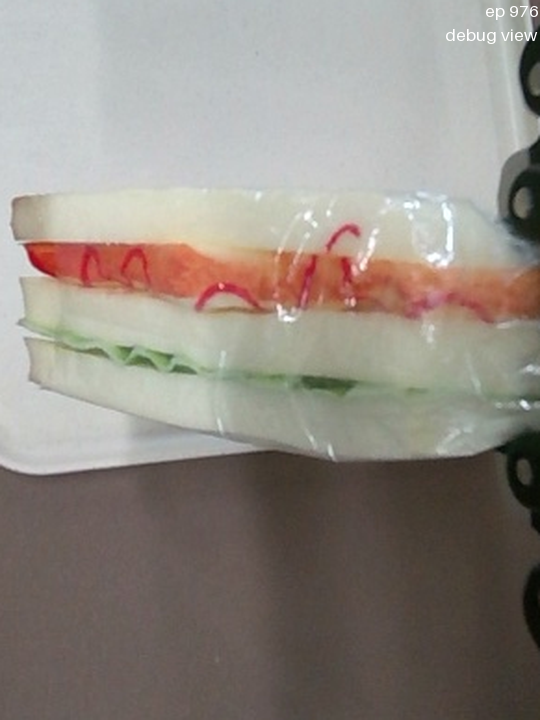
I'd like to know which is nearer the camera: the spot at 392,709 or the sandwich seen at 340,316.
the sandwich seen at 340,316
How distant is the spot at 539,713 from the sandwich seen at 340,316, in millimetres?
294 mm
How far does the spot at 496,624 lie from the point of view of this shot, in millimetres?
340 mm
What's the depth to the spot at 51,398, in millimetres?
302 mm
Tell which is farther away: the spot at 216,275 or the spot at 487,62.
the spot at 487,62
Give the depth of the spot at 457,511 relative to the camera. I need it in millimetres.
336 mm
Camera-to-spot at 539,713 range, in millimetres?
344 mm
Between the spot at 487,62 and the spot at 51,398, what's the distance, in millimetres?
252 mm
